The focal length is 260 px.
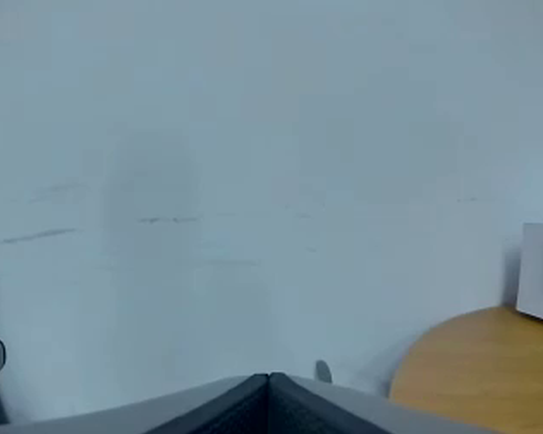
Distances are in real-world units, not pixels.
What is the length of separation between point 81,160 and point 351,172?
0.651 metres

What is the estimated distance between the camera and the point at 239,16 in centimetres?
58.9

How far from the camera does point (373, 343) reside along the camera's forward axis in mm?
595

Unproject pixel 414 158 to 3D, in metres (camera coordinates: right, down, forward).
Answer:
(0.355, -0.153, 0.602)

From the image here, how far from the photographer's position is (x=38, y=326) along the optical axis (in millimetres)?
548

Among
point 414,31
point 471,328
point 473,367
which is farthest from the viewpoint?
point 414,31

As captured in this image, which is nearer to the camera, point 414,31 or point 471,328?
point 471,328

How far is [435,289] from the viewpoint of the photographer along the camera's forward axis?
0.604m

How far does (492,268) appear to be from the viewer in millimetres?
616

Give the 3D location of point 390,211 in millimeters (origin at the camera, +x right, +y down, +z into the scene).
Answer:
(288, -17, 597)

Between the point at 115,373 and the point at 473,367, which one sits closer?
the point at 473,367

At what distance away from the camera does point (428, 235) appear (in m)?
0.603

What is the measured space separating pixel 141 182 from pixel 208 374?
0.498 meters

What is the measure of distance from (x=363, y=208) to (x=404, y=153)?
0.585ft

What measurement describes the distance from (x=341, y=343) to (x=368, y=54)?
74.2 cm

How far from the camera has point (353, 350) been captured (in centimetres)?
59.2

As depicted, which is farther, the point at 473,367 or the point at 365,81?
the point at 365,81

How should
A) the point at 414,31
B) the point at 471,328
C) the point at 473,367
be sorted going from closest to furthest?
the point at 473,367 < the point at 471,328 < the point at 414,31

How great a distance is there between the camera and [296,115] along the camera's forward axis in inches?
23.19

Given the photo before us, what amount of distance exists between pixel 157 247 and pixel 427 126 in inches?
28.72

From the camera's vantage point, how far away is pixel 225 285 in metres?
0.575

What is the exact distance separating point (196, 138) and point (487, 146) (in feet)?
2.558

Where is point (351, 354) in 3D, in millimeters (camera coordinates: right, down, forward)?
(208, 350, 591)
